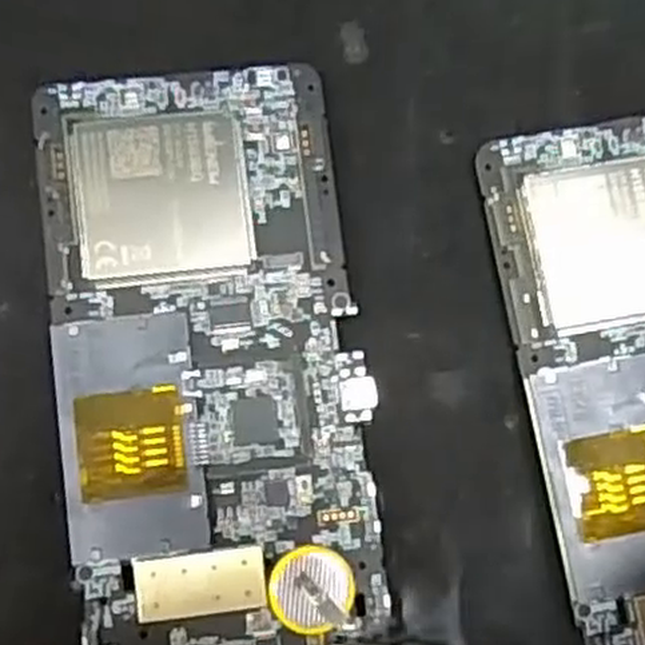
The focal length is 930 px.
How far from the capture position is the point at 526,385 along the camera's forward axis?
23.1cm

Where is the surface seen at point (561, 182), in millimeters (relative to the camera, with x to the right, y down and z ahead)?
(61, -36, 240)

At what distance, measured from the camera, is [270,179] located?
9.22 inches

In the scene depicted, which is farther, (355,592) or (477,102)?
(477,102)

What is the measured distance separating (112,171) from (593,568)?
0.152m

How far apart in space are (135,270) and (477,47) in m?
0.107

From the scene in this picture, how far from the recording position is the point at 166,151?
0.756 ft

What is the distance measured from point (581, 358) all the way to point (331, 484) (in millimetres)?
71

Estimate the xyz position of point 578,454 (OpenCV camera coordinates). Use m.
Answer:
(0.063, 0.032, 0.225)

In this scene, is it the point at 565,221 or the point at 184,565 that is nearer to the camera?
the point at 184,565

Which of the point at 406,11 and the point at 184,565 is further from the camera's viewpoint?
the point at 406,11

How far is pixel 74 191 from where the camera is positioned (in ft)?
0.744

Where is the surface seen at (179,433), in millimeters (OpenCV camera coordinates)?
(-34, 26, 218)

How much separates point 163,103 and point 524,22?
98 millimetres

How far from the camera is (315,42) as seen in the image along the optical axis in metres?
0.244

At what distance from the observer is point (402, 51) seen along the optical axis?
24.7cm

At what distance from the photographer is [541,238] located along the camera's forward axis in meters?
0.237

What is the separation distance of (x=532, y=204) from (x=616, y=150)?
0.093 ft

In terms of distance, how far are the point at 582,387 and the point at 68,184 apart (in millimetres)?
135

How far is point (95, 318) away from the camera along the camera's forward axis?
22.3 centimetres

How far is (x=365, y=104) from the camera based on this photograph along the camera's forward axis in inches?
9.55
